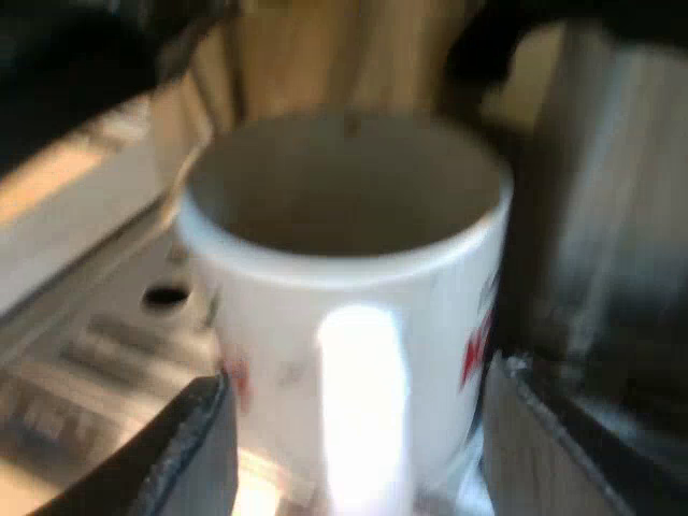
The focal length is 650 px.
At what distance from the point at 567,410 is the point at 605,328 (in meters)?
0.17

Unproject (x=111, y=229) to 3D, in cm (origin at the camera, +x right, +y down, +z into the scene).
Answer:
(-11.3, -1.9, 30.7)

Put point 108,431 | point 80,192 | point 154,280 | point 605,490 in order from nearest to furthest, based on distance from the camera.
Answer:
point 605,490 < point 108,431 < point 154,280 < point 80,192

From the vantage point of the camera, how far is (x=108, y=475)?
3.09 inches

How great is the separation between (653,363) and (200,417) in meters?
0.19

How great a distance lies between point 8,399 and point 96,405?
3.6cm

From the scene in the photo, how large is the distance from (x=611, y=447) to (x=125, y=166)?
317mm

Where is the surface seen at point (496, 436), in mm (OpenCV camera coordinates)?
(24, 28, 112)

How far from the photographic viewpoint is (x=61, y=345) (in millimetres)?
243

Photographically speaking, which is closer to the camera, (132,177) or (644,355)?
(644,355)

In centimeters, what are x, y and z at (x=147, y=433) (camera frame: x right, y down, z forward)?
(-2.8, 2.2, 9.0)

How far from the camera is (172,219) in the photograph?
30.7 cm

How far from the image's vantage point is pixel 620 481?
77 mm

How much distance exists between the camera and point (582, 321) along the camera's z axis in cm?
25.2

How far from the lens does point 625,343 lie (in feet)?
0.80

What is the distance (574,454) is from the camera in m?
0.08

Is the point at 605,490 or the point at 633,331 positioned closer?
the point at 605,490

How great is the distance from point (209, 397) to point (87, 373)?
0.15 metres

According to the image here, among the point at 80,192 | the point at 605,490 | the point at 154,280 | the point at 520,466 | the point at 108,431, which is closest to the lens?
the point at 605,490

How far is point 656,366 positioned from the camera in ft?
0.78

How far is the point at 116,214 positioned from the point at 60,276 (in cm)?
4.8

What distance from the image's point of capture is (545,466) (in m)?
0.09

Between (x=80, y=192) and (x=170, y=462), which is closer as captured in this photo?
(x=170, y=462)
